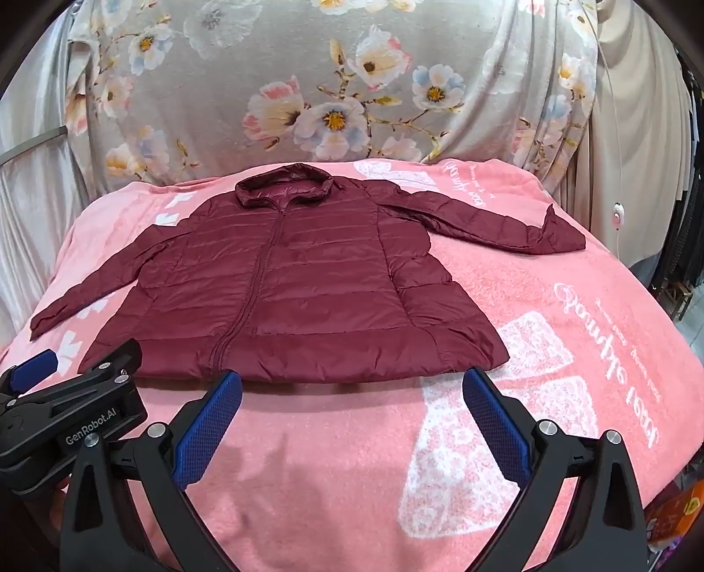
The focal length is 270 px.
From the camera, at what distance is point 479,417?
91 mm

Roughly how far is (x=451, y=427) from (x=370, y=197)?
471 millimetres

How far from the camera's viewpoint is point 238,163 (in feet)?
2.336

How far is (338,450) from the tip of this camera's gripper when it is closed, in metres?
0.113

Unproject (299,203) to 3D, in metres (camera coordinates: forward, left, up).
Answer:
(0.553, 0.115, 0.199)

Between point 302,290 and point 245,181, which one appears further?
point 245,181

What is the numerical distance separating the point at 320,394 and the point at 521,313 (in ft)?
0.867

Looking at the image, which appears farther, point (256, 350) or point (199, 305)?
point (199, 305)

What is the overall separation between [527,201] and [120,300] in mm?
975

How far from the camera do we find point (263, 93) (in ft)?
1.792

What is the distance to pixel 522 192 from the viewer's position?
2.167ft

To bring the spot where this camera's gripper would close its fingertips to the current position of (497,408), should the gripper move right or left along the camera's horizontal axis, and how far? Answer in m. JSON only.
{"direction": "right", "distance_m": 0.049}

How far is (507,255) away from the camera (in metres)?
0.411

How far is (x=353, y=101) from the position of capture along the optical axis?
61.7 centimetres

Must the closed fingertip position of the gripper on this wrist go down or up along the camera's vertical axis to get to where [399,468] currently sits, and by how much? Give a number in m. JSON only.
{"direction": "down", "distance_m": 0.099}

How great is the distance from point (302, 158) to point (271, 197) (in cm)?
25.8

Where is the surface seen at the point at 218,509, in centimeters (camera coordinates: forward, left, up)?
(14.9, 10.9, -17.1)

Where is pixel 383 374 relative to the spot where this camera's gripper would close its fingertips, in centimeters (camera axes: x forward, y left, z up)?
(9.2, -2.4, -2.9)

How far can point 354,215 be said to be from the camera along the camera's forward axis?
19.37 inches

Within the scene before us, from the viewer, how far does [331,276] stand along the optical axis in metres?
0.340

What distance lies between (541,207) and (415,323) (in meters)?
0.611

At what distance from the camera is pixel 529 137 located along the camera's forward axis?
2.081 ft

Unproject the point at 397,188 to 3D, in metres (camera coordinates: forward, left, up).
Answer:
(0.574, -0.099, 0.243)

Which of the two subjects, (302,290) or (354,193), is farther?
(354,193)

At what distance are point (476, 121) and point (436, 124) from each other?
0.127 m

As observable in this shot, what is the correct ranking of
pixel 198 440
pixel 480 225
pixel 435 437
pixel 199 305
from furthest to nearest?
1. pixel 480 225
2. pixel 199 305
3. pixel 435 437
4. pixel 198 440

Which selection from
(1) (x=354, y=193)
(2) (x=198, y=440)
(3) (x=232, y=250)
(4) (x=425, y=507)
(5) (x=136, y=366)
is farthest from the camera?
(1) (x=354, y=193)
